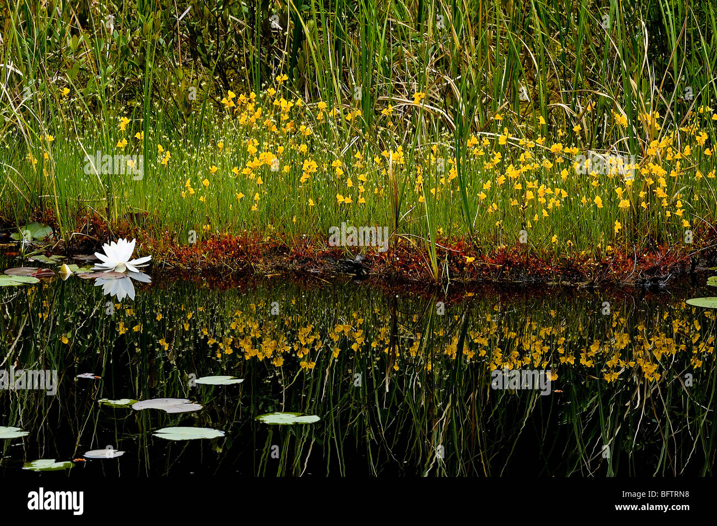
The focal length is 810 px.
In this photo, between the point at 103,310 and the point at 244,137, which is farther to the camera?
the point at 244,137

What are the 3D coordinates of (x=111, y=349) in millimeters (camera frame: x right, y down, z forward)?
(-907, 316, 2984)

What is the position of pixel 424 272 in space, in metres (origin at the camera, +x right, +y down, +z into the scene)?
(0.36, 0.05, 4.48)

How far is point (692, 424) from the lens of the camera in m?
2.35

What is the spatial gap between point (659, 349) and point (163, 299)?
7.33 ft

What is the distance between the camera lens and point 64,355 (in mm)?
2906

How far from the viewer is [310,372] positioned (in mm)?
2754

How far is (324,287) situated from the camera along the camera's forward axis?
4.25 meters

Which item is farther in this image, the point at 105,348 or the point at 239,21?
the point at 239,21

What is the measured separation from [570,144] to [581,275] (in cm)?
170

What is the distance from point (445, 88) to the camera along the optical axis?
20.7 ft

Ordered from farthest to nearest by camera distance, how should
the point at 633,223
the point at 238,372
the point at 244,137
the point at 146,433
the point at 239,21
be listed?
the point at 239,21 > the point at 244,137 > the point at 633,223 > the point at 238,372 > the point at 146,433

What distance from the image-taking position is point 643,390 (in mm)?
2625

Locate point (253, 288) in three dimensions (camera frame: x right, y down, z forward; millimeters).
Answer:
(-549, 131, 4250)

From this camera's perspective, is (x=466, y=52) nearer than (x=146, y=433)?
No

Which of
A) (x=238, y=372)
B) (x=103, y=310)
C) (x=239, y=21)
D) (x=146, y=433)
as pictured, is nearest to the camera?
(x=146, y=433)

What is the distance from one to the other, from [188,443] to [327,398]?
0.53 metres

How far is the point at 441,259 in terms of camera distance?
179 inches

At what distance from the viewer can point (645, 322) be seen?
11.5ft

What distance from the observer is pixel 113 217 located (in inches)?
200

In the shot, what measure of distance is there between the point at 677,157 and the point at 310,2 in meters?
3.17

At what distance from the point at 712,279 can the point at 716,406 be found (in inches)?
82.1

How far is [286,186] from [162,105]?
2191 mm
